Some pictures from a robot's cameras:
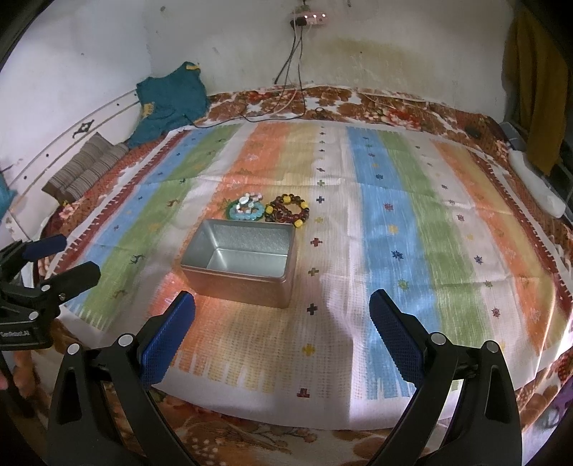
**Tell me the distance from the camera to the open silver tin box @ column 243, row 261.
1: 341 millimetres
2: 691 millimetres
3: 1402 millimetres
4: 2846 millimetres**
1

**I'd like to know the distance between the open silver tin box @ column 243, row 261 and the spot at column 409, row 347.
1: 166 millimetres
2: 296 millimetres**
2

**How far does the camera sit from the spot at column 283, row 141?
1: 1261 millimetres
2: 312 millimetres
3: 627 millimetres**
3

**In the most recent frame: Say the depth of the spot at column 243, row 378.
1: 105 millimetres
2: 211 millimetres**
2

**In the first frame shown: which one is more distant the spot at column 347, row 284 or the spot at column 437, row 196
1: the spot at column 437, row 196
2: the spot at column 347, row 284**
1

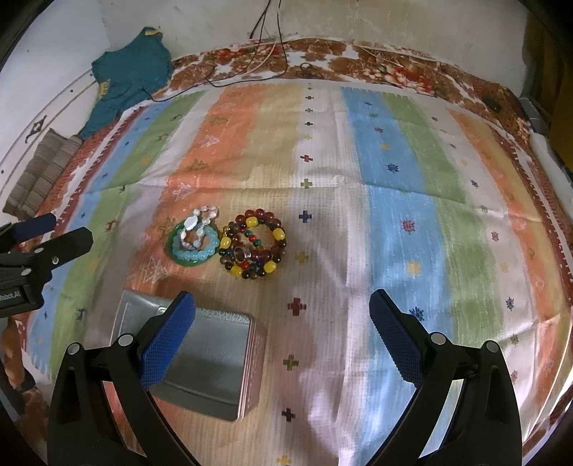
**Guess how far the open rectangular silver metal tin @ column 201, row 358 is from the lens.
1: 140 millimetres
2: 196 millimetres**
2

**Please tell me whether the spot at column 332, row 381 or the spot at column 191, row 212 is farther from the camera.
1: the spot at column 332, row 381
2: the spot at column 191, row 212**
2

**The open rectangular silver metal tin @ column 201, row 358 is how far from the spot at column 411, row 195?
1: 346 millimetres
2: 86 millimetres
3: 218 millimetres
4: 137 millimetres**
1

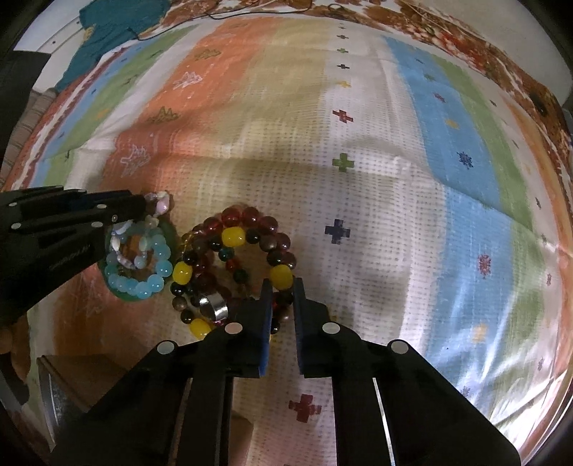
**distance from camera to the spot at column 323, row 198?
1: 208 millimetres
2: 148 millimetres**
2

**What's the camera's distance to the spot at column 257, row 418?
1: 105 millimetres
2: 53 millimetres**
1

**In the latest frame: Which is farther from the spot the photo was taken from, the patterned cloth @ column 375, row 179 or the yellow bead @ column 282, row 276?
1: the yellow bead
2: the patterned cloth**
2

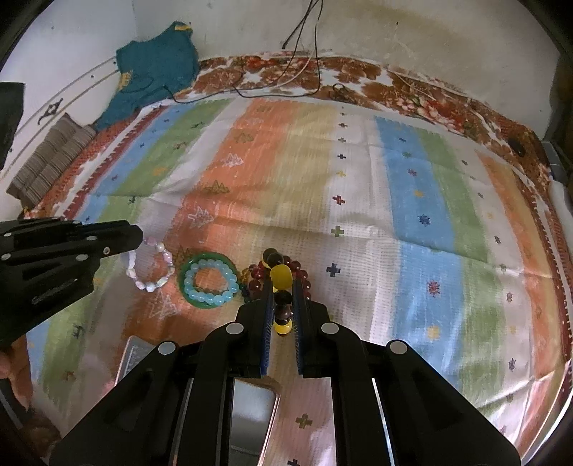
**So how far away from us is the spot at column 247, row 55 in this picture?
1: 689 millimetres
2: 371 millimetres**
1

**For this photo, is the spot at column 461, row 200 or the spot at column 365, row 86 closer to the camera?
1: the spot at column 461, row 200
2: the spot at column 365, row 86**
1

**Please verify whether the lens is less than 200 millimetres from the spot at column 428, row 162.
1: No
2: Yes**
1

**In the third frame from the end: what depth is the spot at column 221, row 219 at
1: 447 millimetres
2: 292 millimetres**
2

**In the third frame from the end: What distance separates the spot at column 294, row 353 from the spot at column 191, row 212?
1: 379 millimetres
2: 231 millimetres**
2

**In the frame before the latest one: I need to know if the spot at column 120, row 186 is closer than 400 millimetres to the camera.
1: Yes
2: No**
1

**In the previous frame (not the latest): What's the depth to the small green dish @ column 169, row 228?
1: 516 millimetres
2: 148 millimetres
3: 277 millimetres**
2

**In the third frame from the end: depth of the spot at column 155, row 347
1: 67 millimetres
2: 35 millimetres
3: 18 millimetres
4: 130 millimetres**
1

